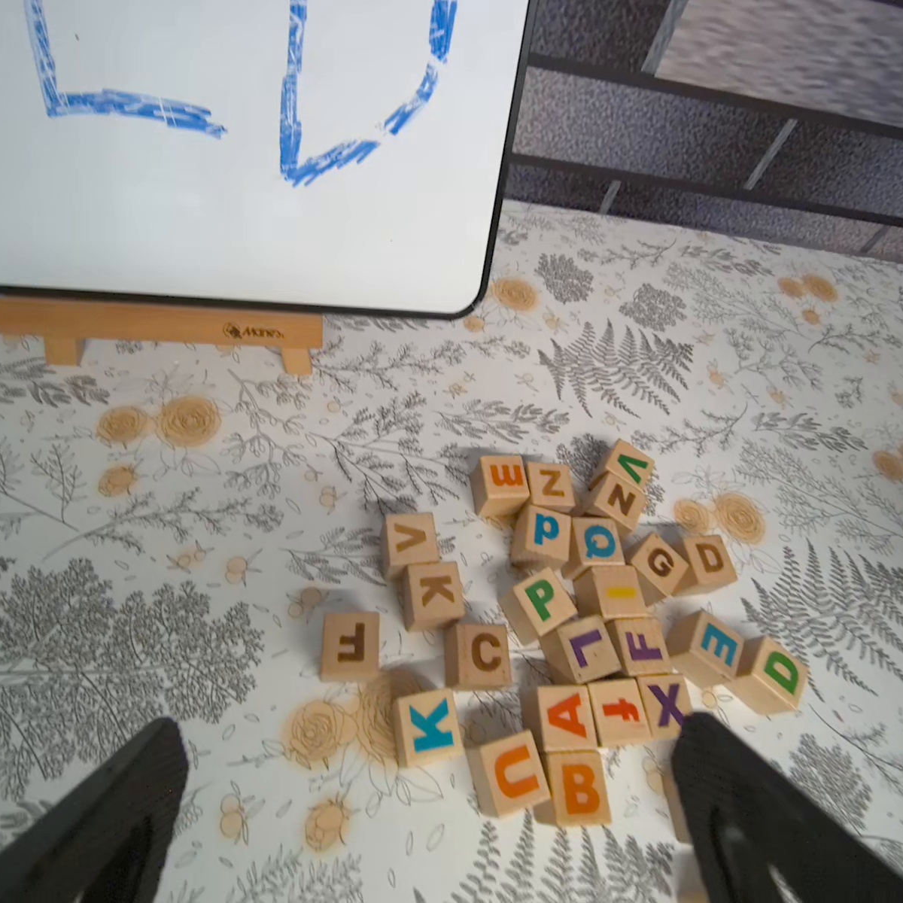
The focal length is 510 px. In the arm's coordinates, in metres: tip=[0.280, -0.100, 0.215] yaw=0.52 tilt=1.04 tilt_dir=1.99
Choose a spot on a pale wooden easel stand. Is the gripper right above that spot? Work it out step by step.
Pale wooden easel stand: at (68, 321)
Going straight down, the gripper lands at: (351, 772)
Offset right in the picture: about -0.195 m
Offset up in the picture: about 0.220 m
Picture right, in the arm's axes = (cos(yaw), sin(yaw)) = (cos(0.52), sin(0.52)) = (0.868, 0.497)
Picture up, in the arm's axes = (-sin(yaw), cos(yaw)) = (-0.497, 0.868)
Move = offset right * picture right + offset up * picture up = -0.195 * (0.868, 0.497) + 0.220 * (-0.497, 0.868) = (-0.279, 0.094) m
Goal = tip + move = (0.280, -0.100) + (-0.279, 0.094) = (0.001, -0.006) m
Distance to move = sqrt((-0.279)^2 + 0.094^2) = 0.294 m
Lined up (within 0.02 m)? 0.294 >= 0.02, so no
